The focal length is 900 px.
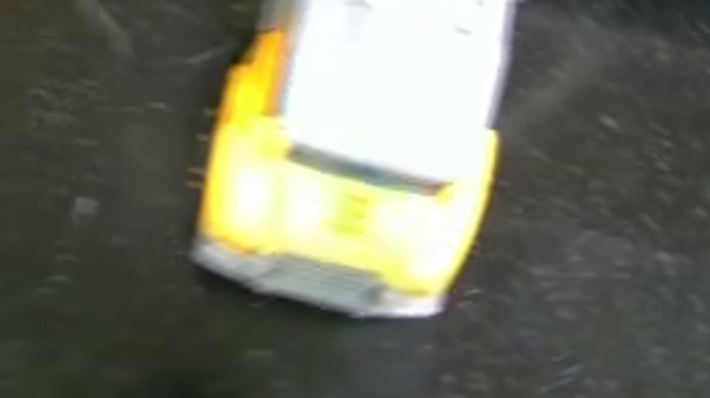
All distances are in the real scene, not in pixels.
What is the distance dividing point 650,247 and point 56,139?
0.156 meters

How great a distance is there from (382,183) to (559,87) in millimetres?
96

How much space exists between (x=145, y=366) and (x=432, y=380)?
70 mm

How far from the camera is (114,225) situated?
8.48 inches

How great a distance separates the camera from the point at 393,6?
0.169m

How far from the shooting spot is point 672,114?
0.836 feet

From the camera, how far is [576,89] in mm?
251

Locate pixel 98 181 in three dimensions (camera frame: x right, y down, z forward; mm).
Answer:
(-64, -4, 217)

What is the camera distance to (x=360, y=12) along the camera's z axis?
0.550ft

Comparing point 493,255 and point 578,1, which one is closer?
point 493,255

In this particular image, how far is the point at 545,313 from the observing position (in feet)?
0.764

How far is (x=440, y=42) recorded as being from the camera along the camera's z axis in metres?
0.170

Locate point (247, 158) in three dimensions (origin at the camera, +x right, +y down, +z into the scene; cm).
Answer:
(-2.2, -0.8, 17.9)

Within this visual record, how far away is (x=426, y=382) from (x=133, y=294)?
0.074 meters

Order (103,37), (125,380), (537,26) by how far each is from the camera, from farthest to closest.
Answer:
(537,26), (103,37), (125,380)

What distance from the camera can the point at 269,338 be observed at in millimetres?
216

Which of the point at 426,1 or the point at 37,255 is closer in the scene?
the point at 426,1

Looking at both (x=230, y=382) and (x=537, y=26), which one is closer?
(x=230, y=382)

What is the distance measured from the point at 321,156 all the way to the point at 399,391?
0.254ft

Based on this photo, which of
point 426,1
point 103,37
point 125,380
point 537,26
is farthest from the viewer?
point 537,26

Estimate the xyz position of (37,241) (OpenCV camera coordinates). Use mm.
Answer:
(-77, 10, 210)

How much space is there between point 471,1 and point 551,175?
82 millimetres

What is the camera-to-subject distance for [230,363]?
0.213 m
